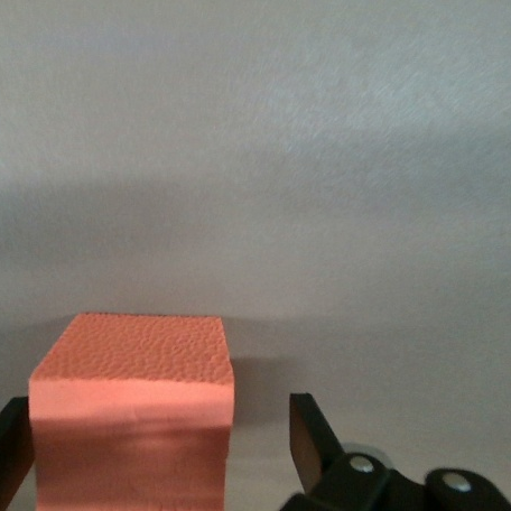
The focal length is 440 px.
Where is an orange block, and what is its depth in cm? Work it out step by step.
Position in the image: (133, 390)
Opposite edges: (30, 412), (232, 412)
Size in pixels = 232 - 30 = 202 px
True size ~ 5.9 cm
Depth = focal length * true size / size in pixels = 440 * 5.9 / 202 = 12.9 cm
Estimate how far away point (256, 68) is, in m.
0.164
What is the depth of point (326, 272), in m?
0.177
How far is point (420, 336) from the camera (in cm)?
18.1
